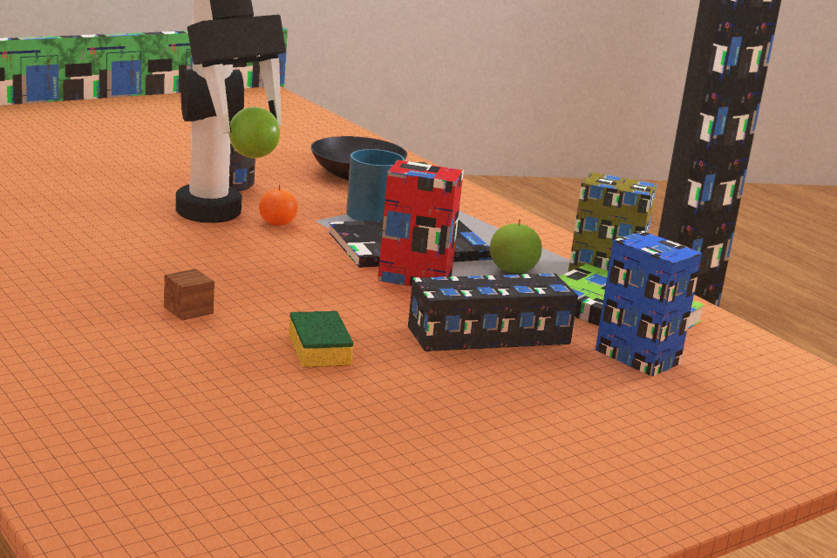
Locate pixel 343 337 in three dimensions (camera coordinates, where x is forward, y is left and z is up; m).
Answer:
(1.581, 0.095, -0.075)

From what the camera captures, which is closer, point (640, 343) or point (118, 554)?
point (118, 554)

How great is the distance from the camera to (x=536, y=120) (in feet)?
15.955

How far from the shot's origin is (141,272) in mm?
1796

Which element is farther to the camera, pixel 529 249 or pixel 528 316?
pixel 529 249

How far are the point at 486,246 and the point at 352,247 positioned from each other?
219mm

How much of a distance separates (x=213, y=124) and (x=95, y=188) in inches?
11.00

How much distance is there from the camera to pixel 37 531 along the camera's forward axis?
1.194m

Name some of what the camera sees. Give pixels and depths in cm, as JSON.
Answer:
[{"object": "mug", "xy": [369, 183], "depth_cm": 205.2}]

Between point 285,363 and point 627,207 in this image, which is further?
point 627,207

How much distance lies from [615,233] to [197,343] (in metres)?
0.672

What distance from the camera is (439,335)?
163.9cm

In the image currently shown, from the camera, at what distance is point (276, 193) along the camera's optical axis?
2003mm

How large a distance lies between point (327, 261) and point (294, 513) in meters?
0.691

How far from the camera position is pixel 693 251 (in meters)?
1.621

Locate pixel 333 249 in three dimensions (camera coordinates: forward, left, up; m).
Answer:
(1.950, 0.133, 0.046)

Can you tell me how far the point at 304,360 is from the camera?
5.121 ft

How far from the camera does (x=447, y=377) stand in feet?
5.176
